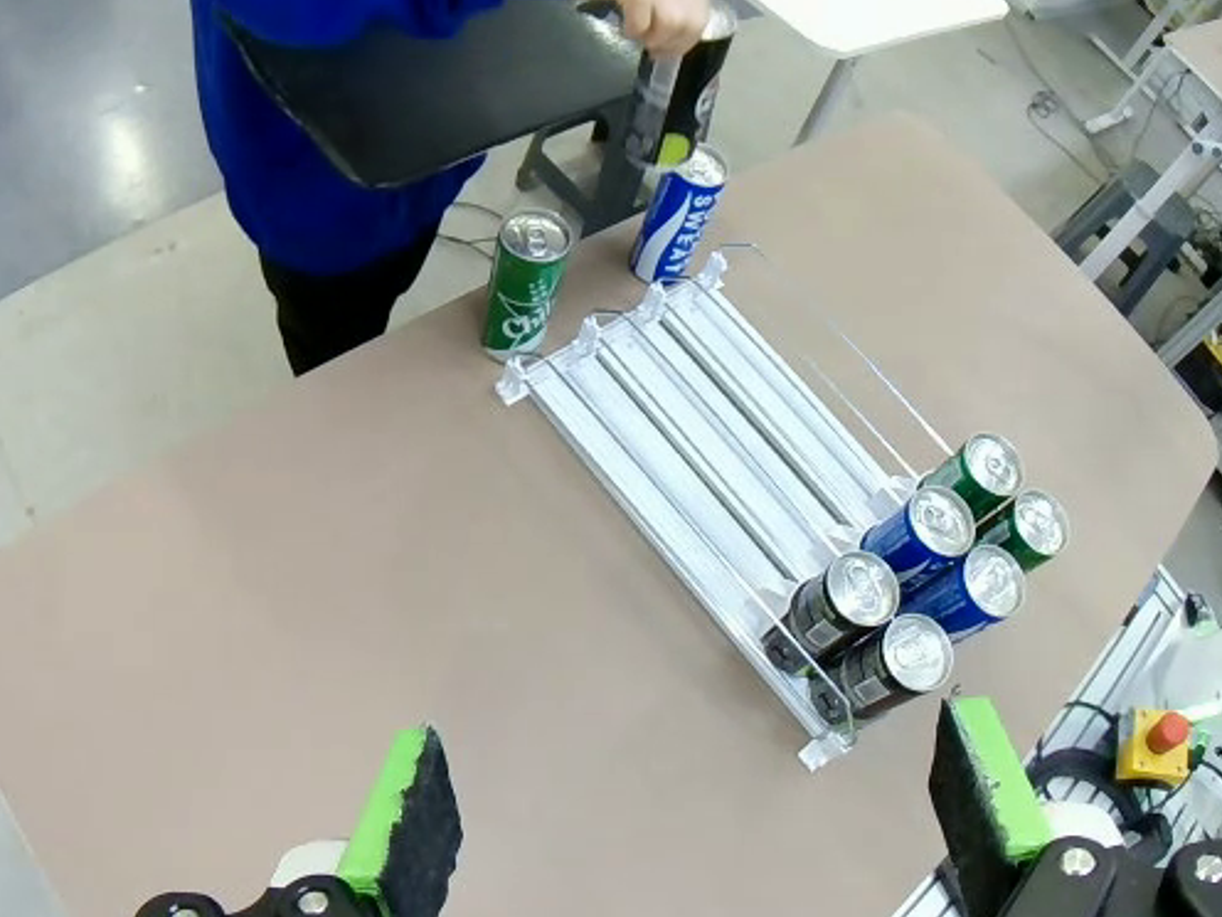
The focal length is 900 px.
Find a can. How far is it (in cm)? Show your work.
Position in the image: (535, 240)
Edge pixels: (490, 274), (556, 295)
Apparent size = sqrt((556 - 490)^2 + (295 - 274)^2) = 69 px
Physical size ≈ 5.1 cm
Depth = focal length * physical size / apparent size = 900 * 5.1 / 69 = 66.5 cm
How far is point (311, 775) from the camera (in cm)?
53.6
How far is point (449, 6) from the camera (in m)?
0.541
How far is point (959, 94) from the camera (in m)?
2.783
